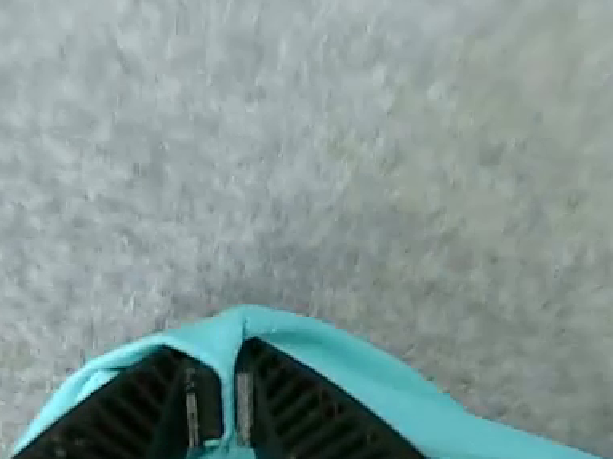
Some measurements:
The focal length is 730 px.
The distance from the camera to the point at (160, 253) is 23 centimeters.
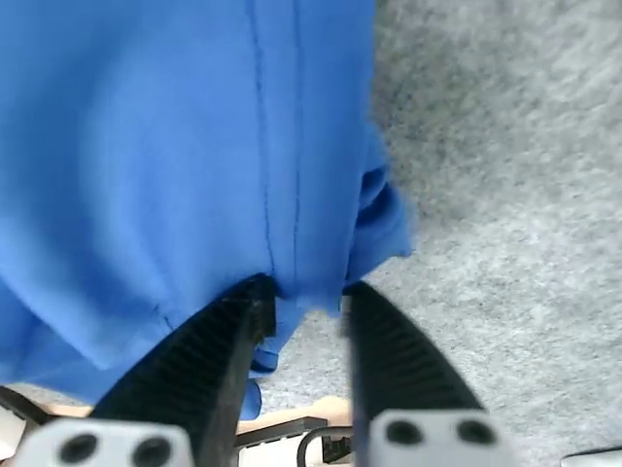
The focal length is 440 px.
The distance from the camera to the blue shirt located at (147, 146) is 10 centimeters.
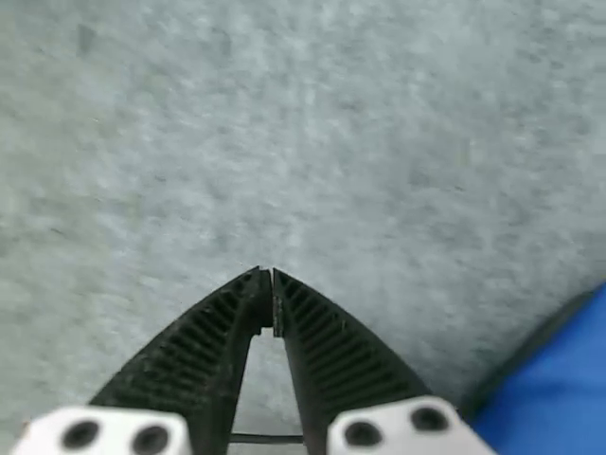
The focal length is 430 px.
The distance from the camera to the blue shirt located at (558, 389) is 20 centimeters.
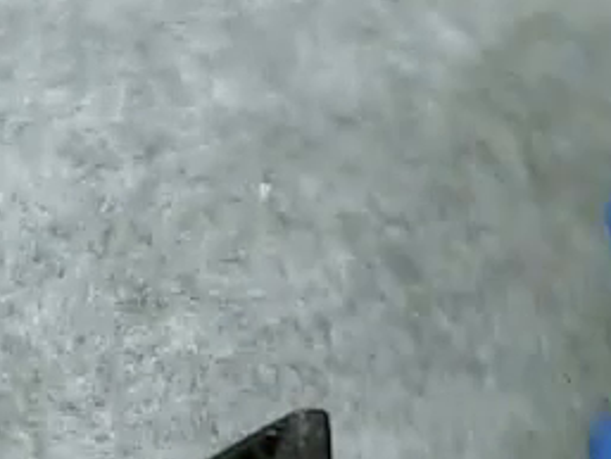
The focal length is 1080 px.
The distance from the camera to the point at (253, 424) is 21 centimeters.
